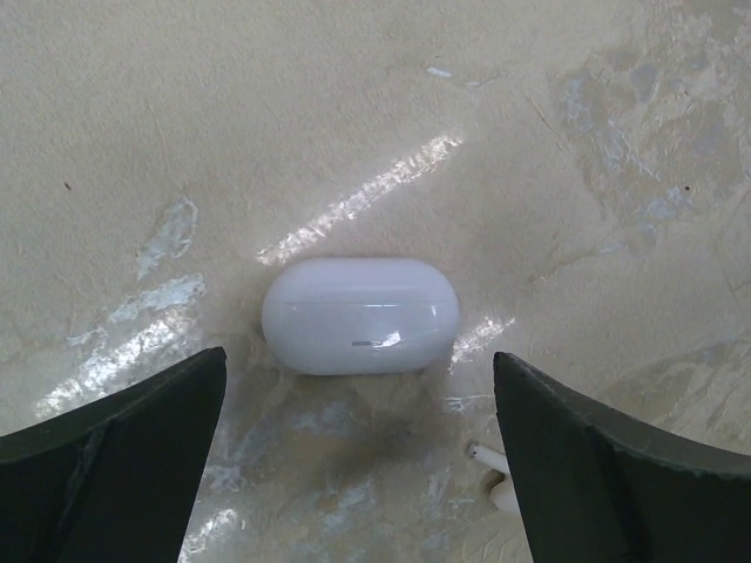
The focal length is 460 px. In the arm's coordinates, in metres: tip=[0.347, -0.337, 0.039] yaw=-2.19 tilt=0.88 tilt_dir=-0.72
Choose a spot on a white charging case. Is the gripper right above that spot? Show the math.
White charging case: pixel (340, 316)
Going straight down, the gripper lands at: (357, 360)
Gap right in the picture ≈ -0.005 m
Gap up in the picture ≈ 0.015 m
Picture right, in the arm's axes = (cos(yaw), sin(yaw)) = (cos(-2.19), sin(-2.19)) = (-0.580, -0.814)
Picture up, in the arm's axes = (-sin(yaw), cos(yaw)) = (0.814, -0.580)
Move = gap right · picture right + gap up · picture up = -0.005 · (-0.580, -0.814) + 0.015 · (0.814, -0.580) = (0.015, -0.005) m
Goal = tip + move = (0.347, -0.337) + (0.015, -0.005) = (0.362, -0.342) m
Length of the move = √(0.015² + (-0.005)²) = 0.016 m
Lined up (within 0.02 m)? 0.016 < 0.02, so yes
